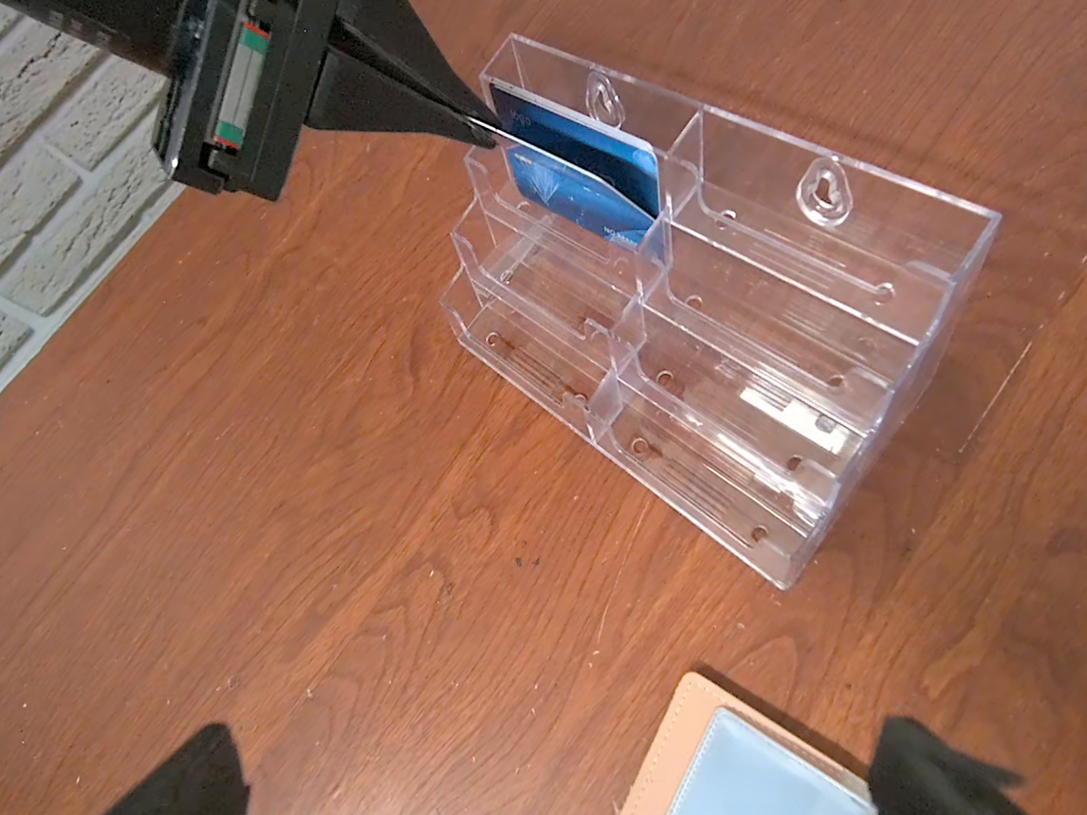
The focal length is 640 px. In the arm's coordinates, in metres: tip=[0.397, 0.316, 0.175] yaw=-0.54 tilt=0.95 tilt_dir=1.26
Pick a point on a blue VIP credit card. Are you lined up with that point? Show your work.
Blue VIP credit card: pixel (589, 175)
Spot straight below the gripper: (695, 745)
Gap right in the picture ≈ -0.017 m
Gap up in the picture ≈ 0.186 m
Picture right, in the arm's axes = (cos(yaw), sin(yaw)) = (cos(-0.54), sin(-0.54)) = (0.858, -0.514)
Picture up, in the arm's axes = (-sin(yaw), cos(yaw)) = (0.514, 0.858)
Move = gap right × picture right + gap up × picture up = -0.017 × (0.858, -0.514) + 0.186 × (0.514, 0.858) = (0.081, 0.168) m
Goal = tip + move = (0.397, 0.316) + (0.081, 0.168) = (0.478, 0.484) m
Length of the move = √(0.081² + 0.168²) = 0.187 m
Lined up (within 0.02 m)? 0.187 ≥ 0.02, so no
